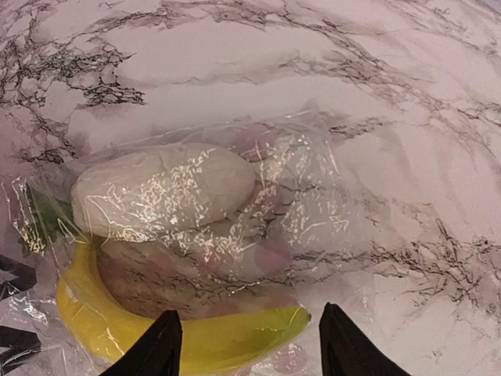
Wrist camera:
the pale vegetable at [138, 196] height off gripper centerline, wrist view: up by 0.013 m
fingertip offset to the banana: left by 0.014 m, down by 0.036 m, forward by 0.010 m
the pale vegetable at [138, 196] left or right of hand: left
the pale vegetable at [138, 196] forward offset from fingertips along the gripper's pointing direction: 0.075 m
